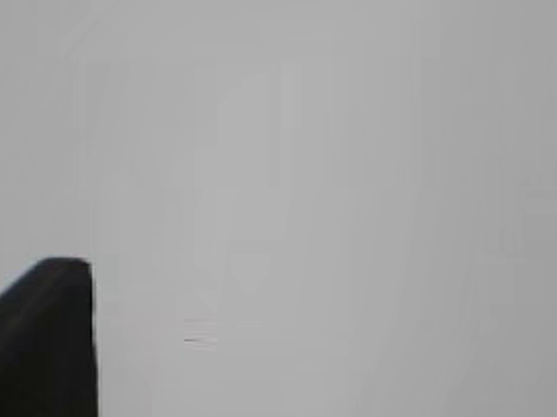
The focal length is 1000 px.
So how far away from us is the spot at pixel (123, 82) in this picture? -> 43.8 cm
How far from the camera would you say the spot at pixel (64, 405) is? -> 11.0 cm
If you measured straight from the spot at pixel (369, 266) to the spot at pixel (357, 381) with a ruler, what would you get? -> 4.6 cm
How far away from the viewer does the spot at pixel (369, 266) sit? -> 38.8 cm
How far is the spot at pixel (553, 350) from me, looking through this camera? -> 36.9 cm
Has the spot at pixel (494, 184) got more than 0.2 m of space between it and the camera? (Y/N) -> Y
